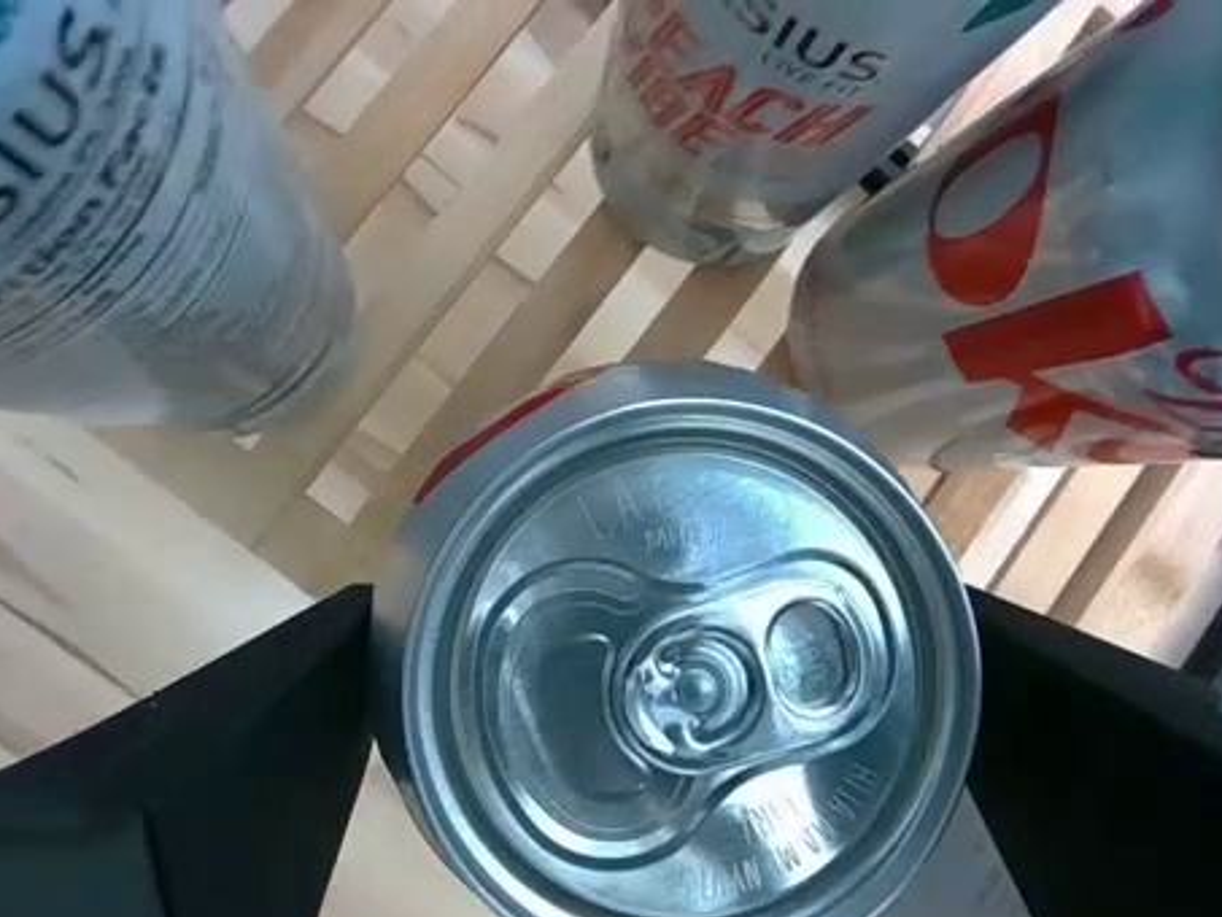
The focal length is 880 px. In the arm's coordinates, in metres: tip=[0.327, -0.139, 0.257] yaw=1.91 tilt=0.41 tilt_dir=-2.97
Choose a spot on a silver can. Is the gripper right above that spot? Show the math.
Silver can: pixel (678, 651)
Spot straight below the gripper: (675, 626)
Error right in the image ≈ -0.005 m
Error up in the image ≈ 0.002 m
Image right, in the arm's axes = (cos(yaw), sin(yaw)) = (cos(1.91), sin(1.91)) = (-0.333, 0.943)
Image up, in the arm's axes = (-sin(yaw), cos(yaw)) = (-0.943, -0.333)
Move = error right × image right + error up × image up = -0.005 × (-0.333, 0.943) + 0.002 × (-0.943, -0.333) = (0.000, -0.005) m
New position = tip + move = (0.327, -0.139) + (0.000, -0.005) = (0.327, -0.144) m
Length of the move = √(0.000² + (-0.005)²) = 0.005 m
Lined up (within 0.02 m)? 0.005 < 0.02, so yes
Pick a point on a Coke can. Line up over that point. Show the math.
Coke can: pixel (1145, 284)
Spot straight below the gripper: (675, 626)
Error right in the image ≈ 0.051 m
Error up in the image ≈ 0.040 m
Image right, in the arm's axes = (cos(yaw), sin(yaw)) = (cos(1.91), sin(1.91)) = (-0.333, 0.943)
Image up, in the arm's axes = (-sin(yaw), cos(yaw)) = (-0.943, -0.333)
Move = error right × image right + error up × image up = 0.051 × (-0.333, 0.943) + 0.040 × (-0.943, -0.333) = (-0.055, 0.035) m
New position = tip + move = (0.327, -0.139) + (-0.055, 0.035) = (0.272, -0.104) m
Length of the move = √((-0.055)² + 0.035²) = 0.065 m
Lined up already (within 0.02 m)? 0.065 ≥ 0.02, so no
